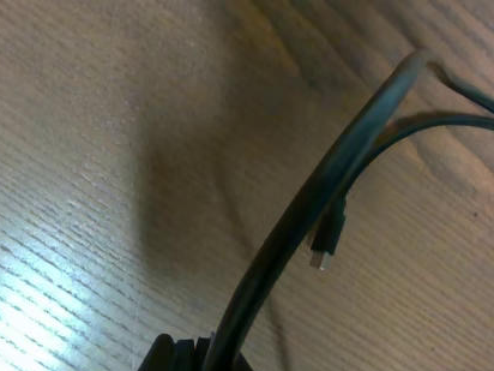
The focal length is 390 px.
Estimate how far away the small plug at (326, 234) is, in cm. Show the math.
Actual size ~ 3.2 cm
Edge pixels: (316, 265), (340, 197)
Apparent size = sqrt((340 - 316)**2 + (265 - 197)**2) = 72 px
Depth = focal length * actual size / apparent size = 390 * 3.2 / 72 = 17.3 cm
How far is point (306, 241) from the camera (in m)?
0.176
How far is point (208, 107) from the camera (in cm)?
16.5
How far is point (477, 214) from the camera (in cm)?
18.5
